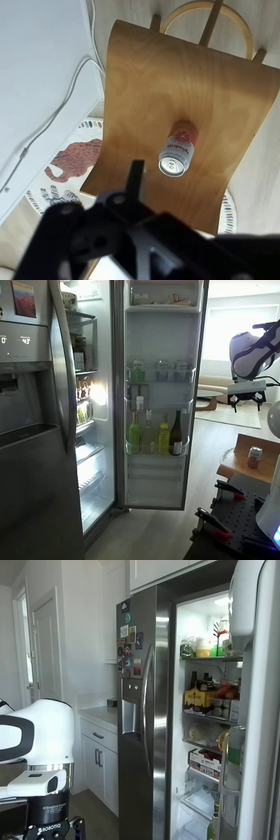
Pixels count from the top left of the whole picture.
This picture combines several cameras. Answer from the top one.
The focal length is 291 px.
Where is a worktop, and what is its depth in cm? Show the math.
Position in the image: (150, 81)
Edge pixels: (104, 104), (245, 151)
Size in the image = √((245 - 104)² + (151 - 104)²) = 149 px
Real size ≈ 34.3 cm
Depth = focal length · real size / size in the image = 291 · 34.3 / 149 = 67.0 cm
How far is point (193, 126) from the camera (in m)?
0.672
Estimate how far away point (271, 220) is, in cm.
168.1
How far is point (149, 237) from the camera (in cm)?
8.8
